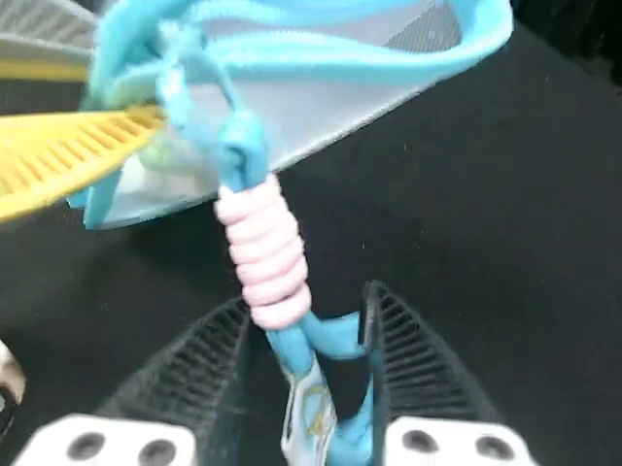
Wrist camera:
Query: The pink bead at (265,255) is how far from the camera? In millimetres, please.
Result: 120mm or so.
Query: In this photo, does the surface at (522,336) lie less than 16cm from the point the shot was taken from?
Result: No.
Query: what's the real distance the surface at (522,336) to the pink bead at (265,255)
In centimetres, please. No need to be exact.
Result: Looks like 24cm.
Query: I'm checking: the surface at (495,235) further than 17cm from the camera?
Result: Yes.
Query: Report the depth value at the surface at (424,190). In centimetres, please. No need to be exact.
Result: 32cm, roughly.
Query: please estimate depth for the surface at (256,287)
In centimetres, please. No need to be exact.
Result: Its depth is about 12cm.
